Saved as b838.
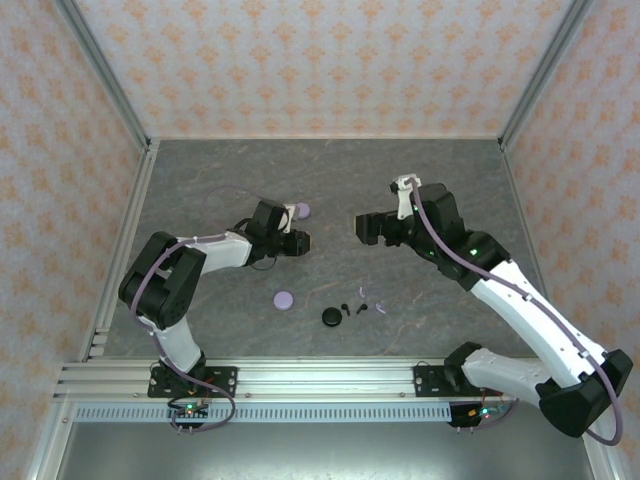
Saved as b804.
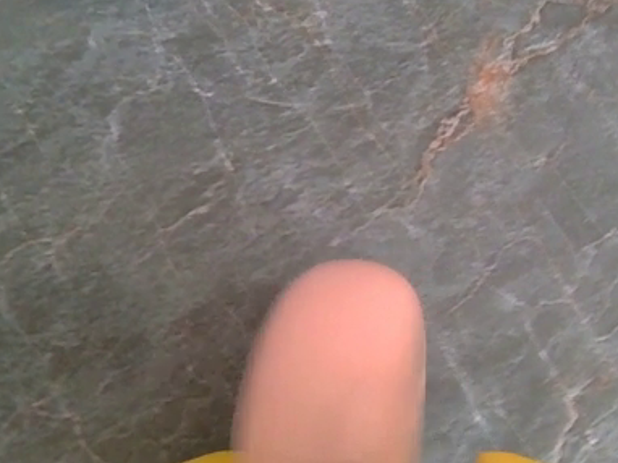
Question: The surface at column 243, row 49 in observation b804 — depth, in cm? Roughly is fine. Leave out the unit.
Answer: 12

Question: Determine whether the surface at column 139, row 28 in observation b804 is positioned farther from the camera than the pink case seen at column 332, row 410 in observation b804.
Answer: yes

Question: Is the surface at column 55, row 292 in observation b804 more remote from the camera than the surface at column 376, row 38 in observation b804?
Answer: no

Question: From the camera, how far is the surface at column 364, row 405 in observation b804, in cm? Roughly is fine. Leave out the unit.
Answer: 7

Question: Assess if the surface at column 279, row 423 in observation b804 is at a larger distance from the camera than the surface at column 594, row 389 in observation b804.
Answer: no

